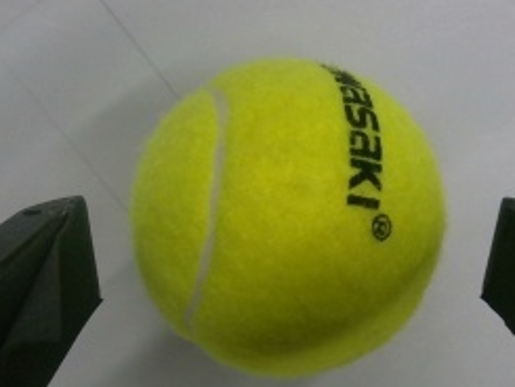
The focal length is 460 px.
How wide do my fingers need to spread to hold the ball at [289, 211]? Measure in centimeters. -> I'd say 5.8 cm.
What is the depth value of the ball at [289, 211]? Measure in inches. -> Close to 2.8 in.
